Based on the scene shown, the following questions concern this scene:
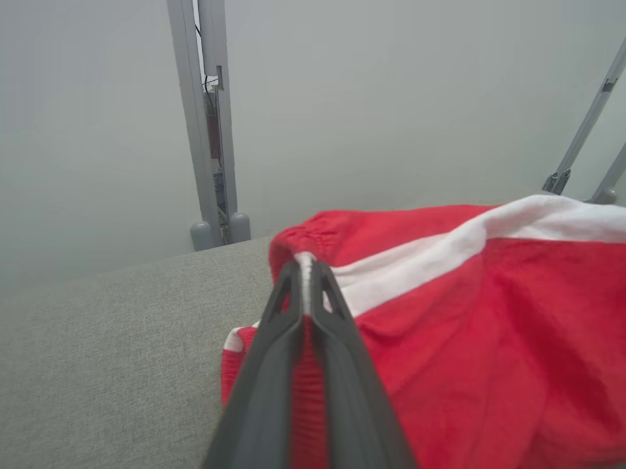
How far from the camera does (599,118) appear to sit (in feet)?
2.683

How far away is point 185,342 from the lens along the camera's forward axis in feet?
0.765

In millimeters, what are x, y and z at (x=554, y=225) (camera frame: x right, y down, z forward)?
(134, -5, 174)

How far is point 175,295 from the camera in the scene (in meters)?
0.278

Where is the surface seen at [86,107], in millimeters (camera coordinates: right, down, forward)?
(-310, -175, 434)

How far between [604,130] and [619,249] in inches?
35.96

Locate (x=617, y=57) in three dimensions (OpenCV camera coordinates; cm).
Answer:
(73.8, -43.1, 75.0)

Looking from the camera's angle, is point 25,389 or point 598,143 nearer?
point 25,389

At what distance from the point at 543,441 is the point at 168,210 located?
0.570 meters

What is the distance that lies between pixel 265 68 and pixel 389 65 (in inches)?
9.13

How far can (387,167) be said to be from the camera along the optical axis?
0.712 metres

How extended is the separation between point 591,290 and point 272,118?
1.664 feet

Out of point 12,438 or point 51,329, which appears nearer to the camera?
point 12,438

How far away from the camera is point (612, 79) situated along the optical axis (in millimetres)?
771

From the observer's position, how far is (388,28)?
554 mm

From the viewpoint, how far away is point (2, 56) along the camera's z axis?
1.208 feet

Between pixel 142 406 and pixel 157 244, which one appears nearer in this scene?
pixel 142 406

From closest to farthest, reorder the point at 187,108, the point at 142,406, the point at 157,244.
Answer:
the point at 142,406
the point at 187,108
the point at 157,244

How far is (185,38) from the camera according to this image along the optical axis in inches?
17.66

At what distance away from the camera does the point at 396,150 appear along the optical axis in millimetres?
696

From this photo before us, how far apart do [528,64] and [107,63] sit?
800 millimetres

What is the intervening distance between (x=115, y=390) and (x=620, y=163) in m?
1.121

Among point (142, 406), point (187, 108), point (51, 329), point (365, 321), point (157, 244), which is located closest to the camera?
point (365, 321)
